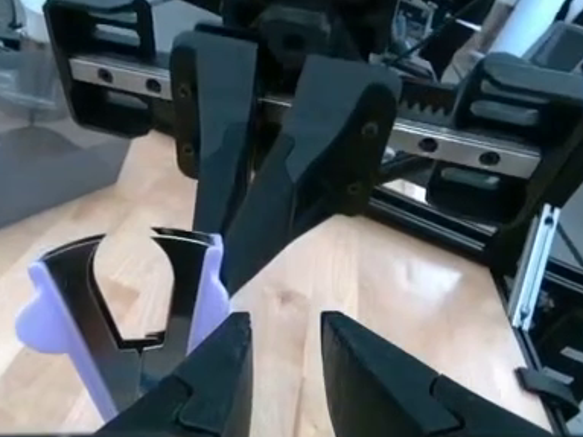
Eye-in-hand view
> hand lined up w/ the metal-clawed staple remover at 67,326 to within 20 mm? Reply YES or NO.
NO
